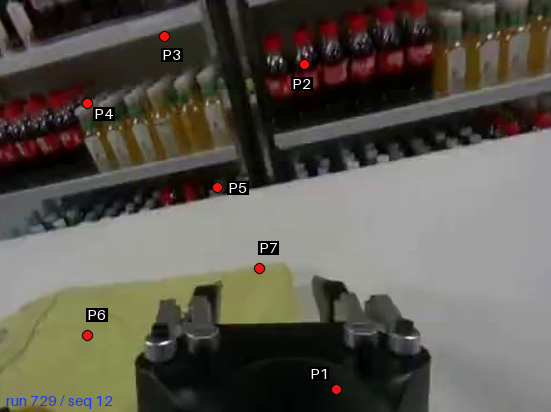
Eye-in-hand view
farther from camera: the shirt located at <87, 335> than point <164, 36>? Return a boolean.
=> False
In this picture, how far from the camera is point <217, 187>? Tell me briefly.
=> 1170 millimeters or so.
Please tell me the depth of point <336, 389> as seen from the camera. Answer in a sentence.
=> I'd say 114 millimeters.
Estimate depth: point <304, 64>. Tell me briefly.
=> 947 millimeters or so.
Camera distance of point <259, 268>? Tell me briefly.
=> Around 355 millimeters.
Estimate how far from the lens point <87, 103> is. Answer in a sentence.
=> That's 1049 millimeters.
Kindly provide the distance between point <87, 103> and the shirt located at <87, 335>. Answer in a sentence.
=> I'd say 918 millimeters.
